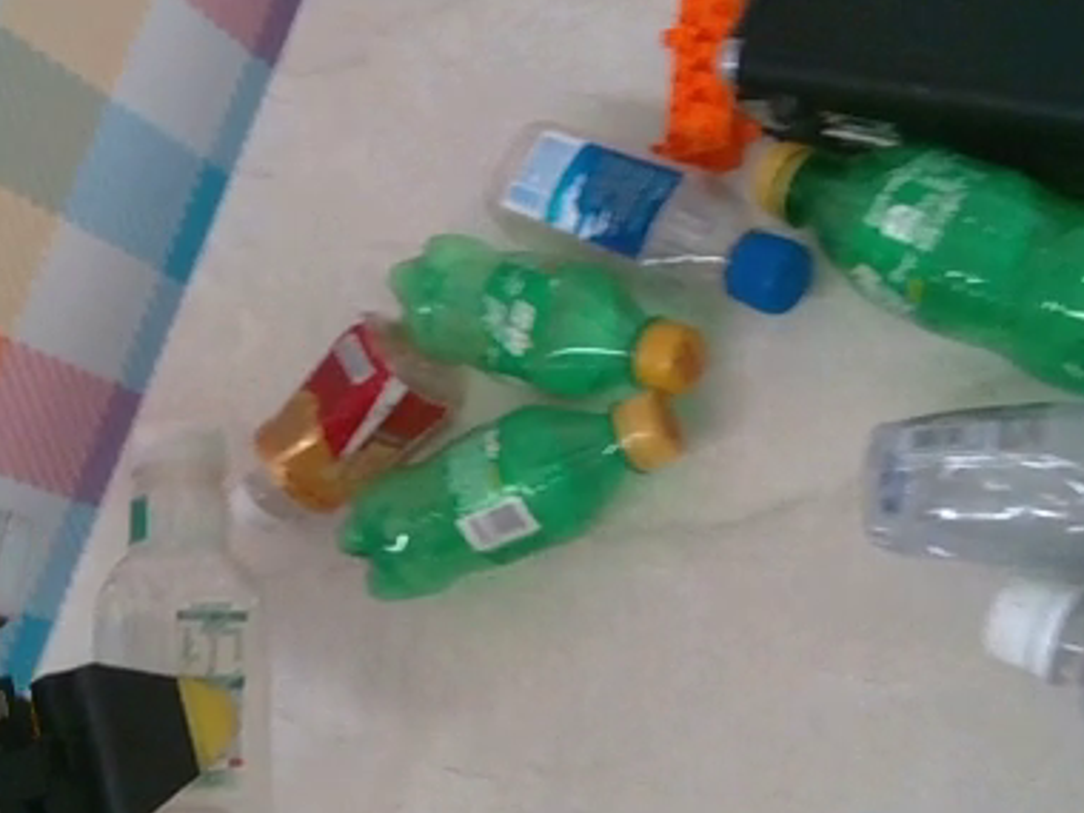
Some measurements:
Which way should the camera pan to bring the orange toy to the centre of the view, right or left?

right

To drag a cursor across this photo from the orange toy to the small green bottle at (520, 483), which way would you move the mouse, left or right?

left

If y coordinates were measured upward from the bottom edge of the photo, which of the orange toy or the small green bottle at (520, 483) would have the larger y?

the orange toy

